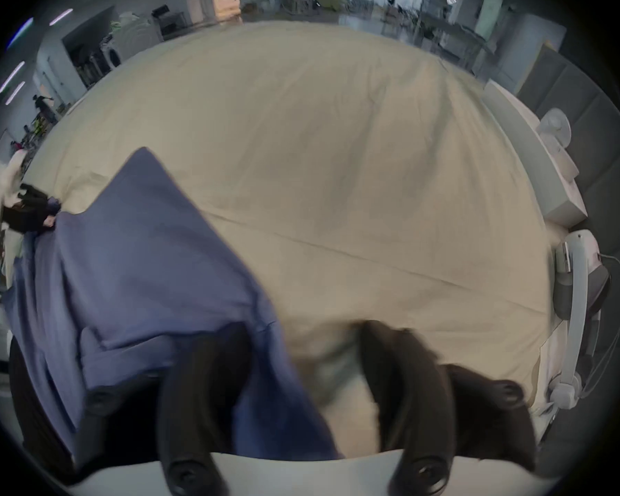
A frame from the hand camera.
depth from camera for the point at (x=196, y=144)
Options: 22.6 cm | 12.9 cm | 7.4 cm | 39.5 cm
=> 12.9 cm
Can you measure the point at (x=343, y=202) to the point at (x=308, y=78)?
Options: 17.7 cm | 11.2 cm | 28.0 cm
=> 17.7 cm
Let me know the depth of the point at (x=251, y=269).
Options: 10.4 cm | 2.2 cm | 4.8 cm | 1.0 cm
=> 10.4 cm
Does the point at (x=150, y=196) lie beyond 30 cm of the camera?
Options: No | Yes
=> No
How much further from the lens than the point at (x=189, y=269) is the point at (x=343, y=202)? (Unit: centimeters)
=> 2.0 cm
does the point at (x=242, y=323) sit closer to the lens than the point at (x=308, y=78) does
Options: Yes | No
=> Yes
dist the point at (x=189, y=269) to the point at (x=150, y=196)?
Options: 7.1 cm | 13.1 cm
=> 7.1 cm
